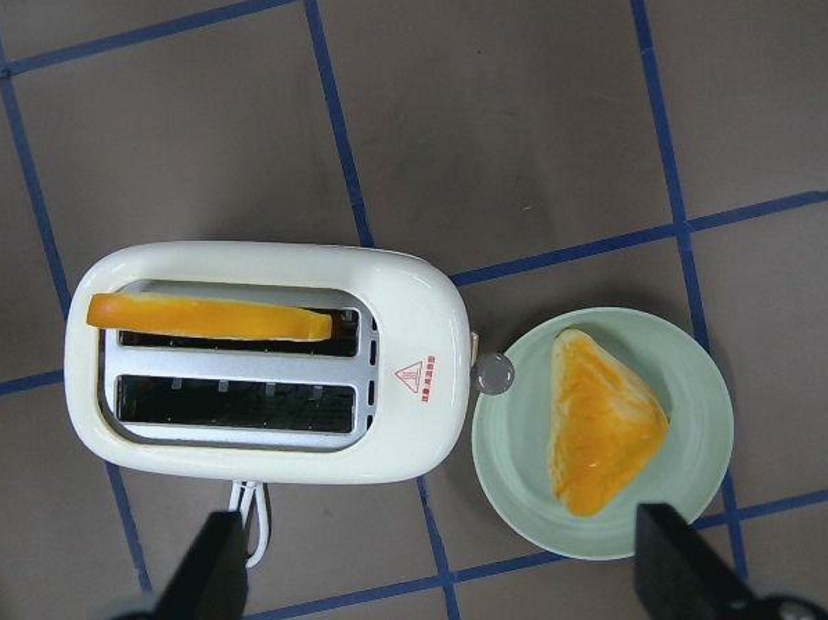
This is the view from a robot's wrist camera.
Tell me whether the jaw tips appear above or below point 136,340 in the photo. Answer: below
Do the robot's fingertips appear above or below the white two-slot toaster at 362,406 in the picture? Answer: below
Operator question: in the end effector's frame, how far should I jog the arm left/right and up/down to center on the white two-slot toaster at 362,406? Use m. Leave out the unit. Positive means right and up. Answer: [-0.027, -0.023]
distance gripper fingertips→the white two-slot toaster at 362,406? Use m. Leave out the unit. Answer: 0.191
